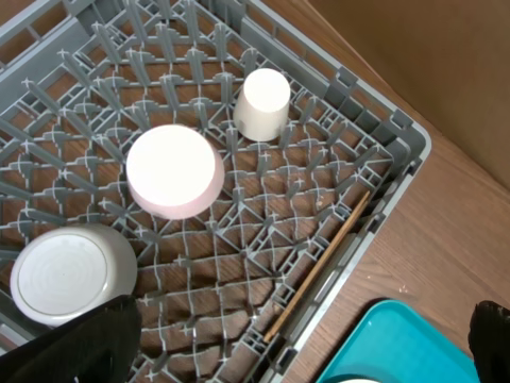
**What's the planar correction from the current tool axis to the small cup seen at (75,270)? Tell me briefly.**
Shift 23.7 cm to the left and 15.5 cm down.

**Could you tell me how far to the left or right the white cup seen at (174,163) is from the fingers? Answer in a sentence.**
Laterally, the white cup seen at (174,163) lies away from the gripper tips by 15.3 cm to the left.

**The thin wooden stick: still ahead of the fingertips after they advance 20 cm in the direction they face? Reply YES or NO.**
YES

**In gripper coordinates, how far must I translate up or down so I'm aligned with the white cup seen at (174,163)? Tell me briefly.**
The gripper should go 7.4 cm down.

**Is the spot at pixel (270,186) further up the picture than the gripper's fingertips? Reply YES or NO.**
YES.

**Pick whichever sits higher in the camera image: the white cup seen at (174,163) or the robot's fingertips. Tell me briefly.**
The white cup seen at (174,163) is higher in the camera image.

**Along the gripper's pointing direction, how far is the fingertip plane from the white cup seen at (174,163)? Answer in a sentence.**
The remaining forward travel before the fingers are even with the white cup seen at (174,163) is 30.4 cm.

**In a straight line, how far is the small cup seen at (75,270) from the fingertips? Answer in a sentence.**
The gap from the gripper tips to the small cup seen at (75,270) is around 35.2 cm.

